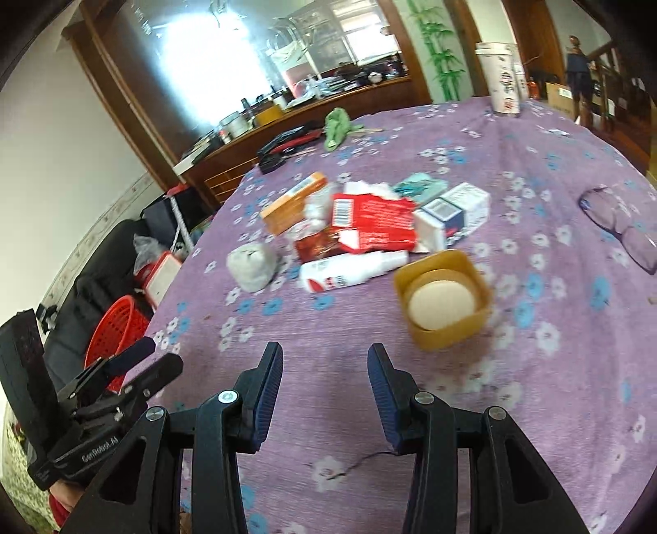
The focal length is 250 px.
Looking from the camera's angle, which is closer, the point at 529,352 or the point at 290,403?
the point at 529,352

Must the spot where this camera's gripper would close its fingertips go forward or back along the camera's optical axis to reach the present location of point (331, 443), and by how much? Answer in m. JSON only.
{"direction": "forward", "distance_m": 0.022}

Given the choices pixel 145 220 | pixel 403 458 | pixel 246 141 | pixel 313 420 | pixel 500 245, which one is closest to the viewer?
pixel 403 458

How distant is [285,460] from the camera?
0.152 metres

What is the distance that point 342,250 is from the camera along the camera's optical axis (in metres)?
0.244

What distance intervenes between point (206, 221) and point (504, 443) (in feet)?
4.518

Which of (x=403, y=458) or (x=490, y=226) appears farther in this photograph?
(x=490, y=226)

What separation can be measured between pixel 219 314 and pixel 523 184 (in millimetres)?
417

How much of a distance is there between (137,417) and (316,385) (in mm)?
135

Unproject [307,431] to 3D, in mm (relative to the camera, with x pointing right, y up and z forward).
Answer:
(-12, -109, 164)

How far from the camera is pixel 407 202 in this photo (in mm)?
234

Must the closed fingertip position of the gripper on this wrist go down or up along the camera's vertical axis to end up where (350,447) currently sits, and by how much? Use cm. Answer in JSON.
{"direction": "down", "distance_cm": 7.5}

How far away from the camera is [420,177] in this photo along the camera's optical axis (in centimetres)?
28.8

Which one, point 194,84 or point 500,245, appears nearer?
point 500,245

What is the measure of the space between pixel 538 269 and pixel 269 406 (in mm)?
223

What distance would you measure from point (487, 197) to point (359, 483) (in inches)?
10.29

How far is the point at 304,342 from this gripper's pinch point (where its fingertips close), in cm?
9.3

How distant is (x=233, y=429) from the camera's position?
6.5cm

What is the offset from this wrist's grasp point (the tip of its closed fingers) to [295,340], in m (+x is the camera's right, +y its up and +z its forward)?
(-0.027, -0.015, 0.096)

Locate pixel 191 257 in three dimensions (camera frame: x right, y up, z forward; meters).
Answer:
(-0.263, 0.052, 0.449)

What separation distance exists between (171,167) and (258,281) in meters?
1.548

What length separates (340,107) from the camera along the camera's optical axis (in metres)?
0.717

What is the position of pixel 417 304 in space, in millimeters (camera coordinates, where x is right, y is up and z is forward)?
(76, -17, 193)

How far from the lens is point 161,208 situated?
1046 millimetres

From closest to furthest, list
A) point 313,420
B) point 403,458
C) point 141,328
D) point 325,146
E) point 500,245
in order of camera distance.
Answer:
point 403,458 → point 313,420 → point 500,245 → point 141,328 → point 325,146

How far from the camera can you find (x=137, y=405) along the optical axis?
0.113 metres

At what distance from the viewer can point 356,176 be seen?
38.5cm
